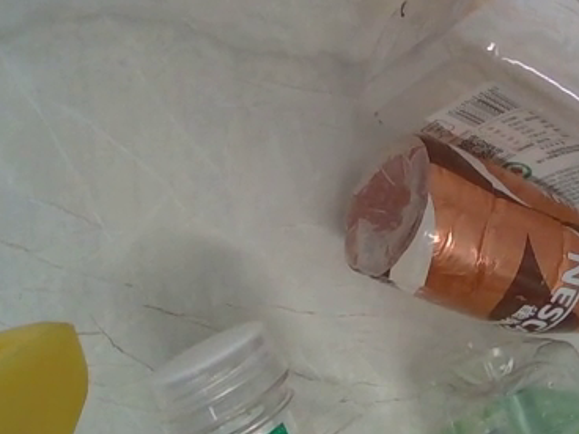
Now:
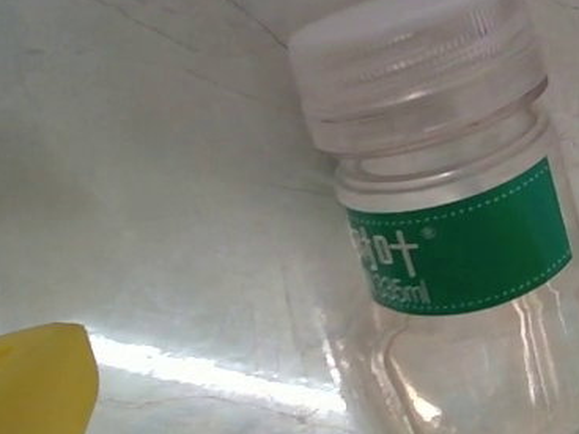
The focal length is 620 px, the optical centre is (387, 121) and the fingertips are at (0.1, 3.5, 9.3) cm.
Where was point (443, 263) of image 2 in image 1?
out of view
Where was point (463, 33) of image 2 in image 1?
[231, 364]
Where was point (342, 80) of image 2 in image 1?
[173, 399]
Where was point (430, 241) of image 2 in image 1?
out of view
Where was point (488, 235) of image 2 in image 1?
out of view
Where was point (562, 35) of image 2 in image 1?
[334, 334]
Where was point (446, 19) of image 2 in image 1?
[220, 361]
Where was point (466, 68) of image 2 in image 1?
[232, 382]
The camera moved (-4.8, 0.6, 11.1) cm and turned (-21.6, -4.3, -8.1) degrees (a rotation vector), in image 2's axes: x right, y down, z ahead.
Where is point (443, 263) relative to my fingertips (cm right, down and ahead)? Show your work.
In image 1: out of view, so can't triangulate
Depth by eye ~ 9.3 cm
Right of the camera = (x - centre x) * depth / focal length = (443 - 387) * 9.3 / 620 = 0.8 cm
Down from the camera = (y - centre y) * depth / focal length = (263 - 121) * 9.3 / 620 = 2.1 cm
From the fingertips = (right, down, depth) - fingertips = (0.8, 2.1, 9.3) - (0.1, 3.5, 9.3) = (0.7, -1.4, 0.0) cm
Would closing now pinch that exact spot? maybe
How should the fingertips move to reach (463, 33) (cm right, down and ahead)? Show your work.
In image 1: (231, 364)
Lens distortion: small
With the camera's turn undone = (231, 364) rotated by (21.6, 4.3, 8.1) degrees = (274, 99)
Shift in x = 274 - 463 = -189 px
Pixels from centre = 274 - 387 = -113 px
Depth = (focal length * move right - pixels from centre * move ahead) / shift = (620 * (-4.8) - (-113) * 11.1) / (-189) = (-2976 - (-1254.3)) / (-189) = -1721.7 / (-189) = 9.1 cm
Right of the camera = (x - centre x) * depth / focal length = (463 - 387) * 9.1 / 620 = 1.1 cm
Down from the camera = (y - centre y) * depth / focal length = (33 - 121) * 9.1 / 620 = -1.3 cm
From the fingertips = (right, down, depth) - fingertips = (1.1, -1.3, 9.1) - (0.1, 3.5, 9.3) = (1.0, -4.8, -0.2) cm
Would closing now pinch that exact spot? no
